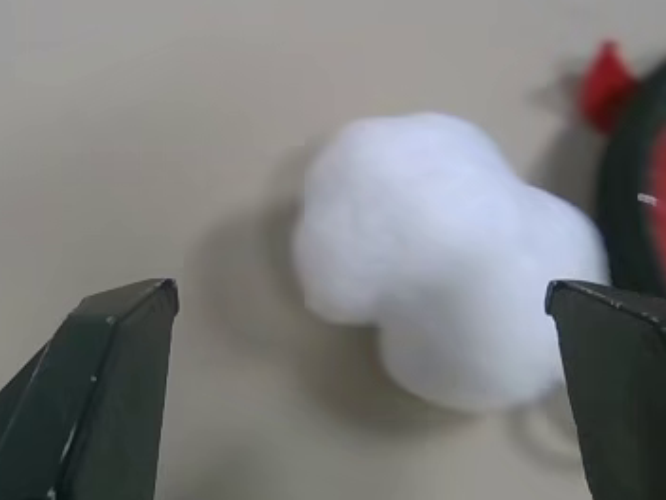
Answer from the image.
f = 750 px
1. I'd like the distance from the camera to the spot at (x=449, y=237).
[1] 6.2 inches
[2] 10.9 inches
1
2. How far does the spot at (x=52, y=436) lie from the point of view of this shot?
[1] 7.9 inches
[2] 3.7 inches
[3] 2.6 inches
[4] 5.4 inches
3
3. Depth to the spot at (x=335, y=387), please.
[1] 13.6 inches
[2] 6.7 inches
2
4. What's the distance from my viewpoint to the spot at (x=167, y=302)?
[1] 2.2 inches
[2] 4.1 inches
2
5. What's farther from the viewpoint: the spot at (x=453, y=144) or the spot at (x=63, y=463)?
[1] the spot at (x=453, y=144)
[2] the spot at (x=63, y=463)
1
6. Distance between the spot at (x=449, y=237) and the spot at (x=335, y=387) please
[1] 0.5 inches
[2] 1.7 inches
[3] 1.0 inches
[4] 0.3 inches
2
